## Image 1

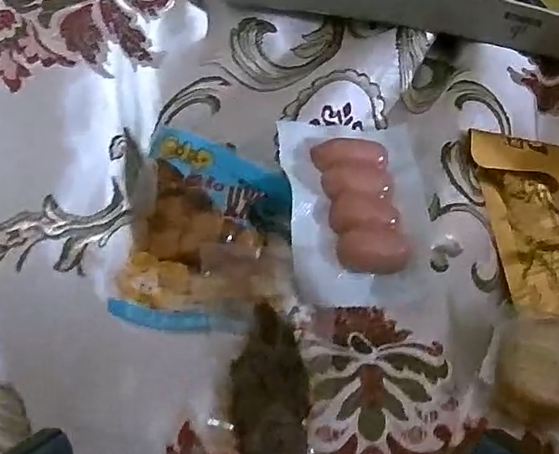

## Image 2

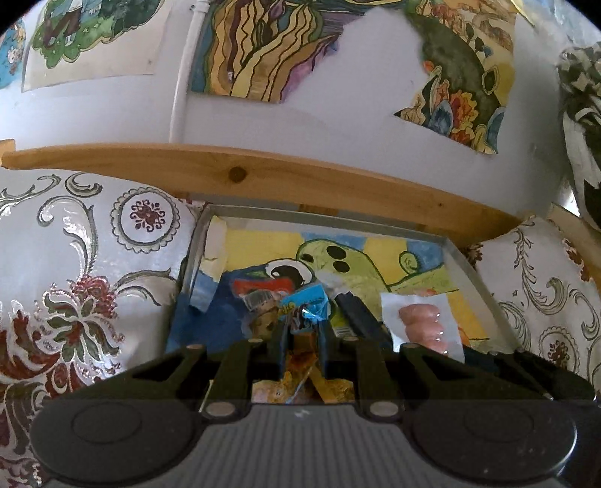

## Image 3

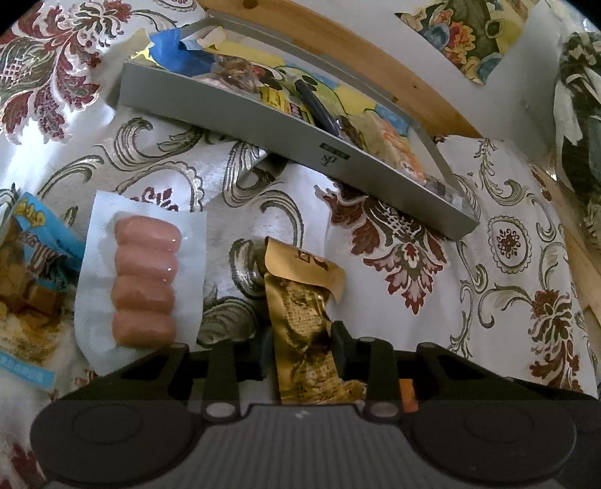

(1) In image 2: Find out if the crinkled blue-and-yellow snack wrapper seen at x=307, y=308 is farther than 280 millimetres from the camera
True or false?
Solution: false
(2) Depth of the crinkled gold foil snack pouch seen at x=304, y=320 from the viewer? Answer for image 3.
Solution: 149 millimetres
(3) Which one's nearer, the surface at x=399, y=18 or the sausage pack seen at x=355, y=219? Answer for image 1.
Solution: the sausage pack seen at x=355, y=219
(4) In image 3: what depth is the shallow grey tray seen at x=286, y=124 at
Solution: 172 millimetres
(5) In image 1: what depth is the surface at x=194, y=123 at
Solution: 306 millimetres
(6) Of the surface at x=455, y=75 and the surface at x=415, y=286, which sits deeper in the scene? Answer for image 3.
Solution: the surface at x=455, y=75
